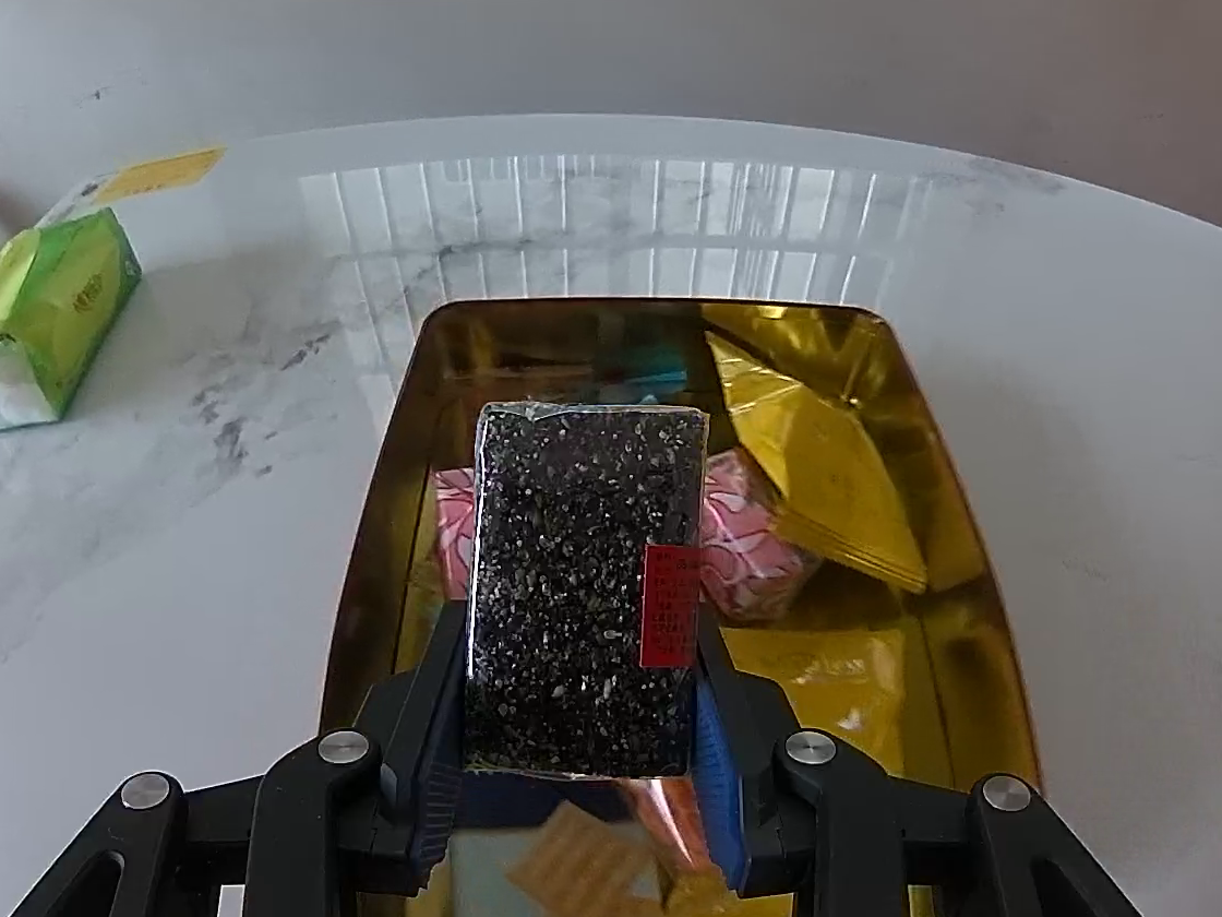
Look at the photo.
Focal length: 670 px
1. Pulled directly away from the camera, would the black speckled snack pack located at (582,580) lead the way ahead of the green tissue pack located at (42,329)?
No
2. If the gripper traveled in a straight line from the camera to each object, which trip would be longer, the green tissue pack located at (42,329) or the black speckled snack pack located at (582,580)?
The green tissue pack
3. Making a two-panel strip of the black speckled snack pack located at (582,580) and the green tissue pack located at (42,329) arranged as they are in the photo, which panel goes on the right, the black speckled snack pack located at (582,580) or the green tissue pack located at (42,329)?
The black speckled snack pack
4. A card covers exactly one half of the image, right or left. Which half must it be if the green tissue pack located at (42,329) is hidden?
Left
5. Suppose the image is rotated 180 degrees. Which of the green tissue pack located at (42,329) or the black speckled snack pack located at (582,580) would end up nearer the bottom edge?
The green tissue pack
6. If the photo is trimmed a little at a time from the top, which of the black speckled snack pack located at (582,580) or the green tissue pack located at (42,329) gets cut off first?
The green tissue pack
